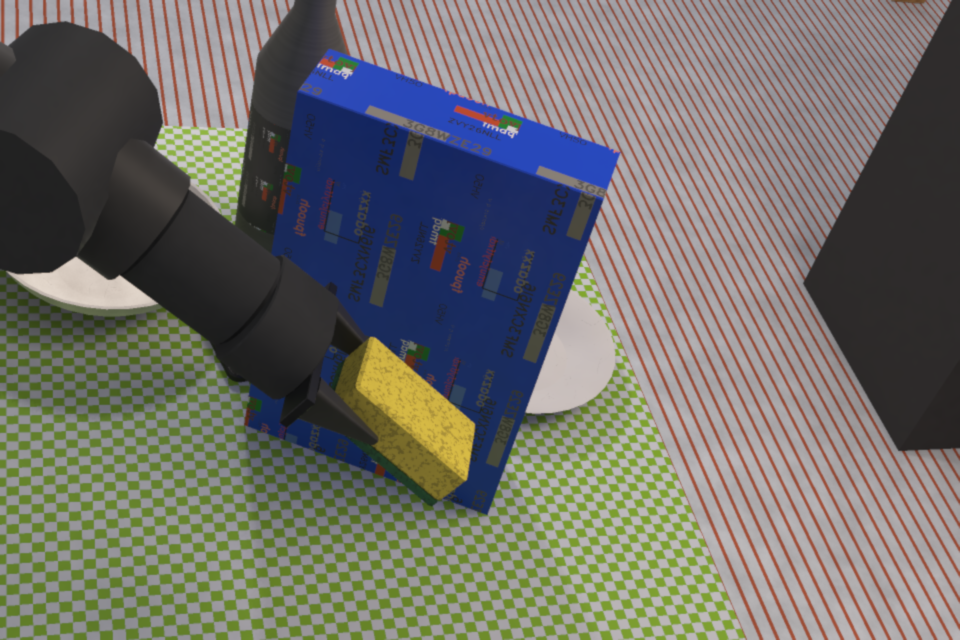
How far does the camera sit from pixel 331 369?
3.194ft

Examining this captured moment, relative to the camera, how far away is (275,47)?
104.3cm

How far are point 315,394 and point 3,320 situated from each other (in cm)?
43.0

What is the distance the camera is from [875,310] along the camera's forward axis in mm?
2291

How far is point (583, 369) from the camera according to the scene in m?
1.152

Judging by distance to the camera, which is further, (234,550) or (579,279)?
(579,279)

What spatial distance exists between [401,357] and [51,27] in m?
0.339

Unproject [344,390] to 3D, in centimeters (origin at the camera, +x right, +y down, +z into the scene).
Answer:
(-7.8, 4.0, 77.9)

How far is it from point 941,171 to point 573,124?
813 millimetres

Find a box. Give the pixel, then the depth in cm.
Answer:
(435, 244), 87.5 cm

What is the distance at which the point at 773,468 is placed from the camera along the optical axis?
214.6cm

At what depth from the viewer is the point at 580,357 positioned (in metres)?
1.164

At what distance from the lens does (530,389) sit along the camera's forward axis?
934 mm

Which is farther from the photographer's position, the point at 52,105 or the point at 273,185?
the point at 273,185

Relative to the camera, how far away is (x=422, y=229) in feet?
2.856

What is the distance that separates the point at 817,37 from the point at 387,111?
8.470 feet

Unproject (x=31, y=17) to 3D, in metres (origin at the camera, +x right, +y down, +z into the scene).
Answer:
(-0.847, -0.571, 2.563)

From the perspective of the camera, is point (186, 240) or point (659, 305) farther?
point (659, 305)
